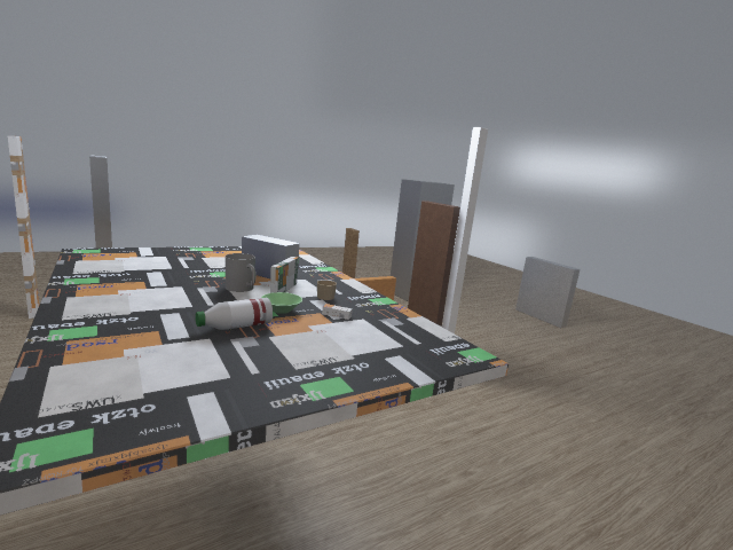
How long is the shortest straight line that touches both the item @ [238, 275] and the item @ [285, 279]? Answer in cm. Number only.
4
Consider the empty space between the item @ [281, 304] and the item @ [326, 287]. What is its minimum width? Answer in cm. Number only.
9
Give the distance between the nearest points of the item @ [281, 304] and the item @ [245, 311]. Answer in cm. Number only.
2
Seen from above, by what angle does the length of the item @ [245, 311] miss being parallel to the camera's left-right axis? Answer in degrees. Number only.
36
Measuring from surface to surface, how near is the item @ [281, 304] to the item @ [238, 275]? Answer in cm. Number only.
9
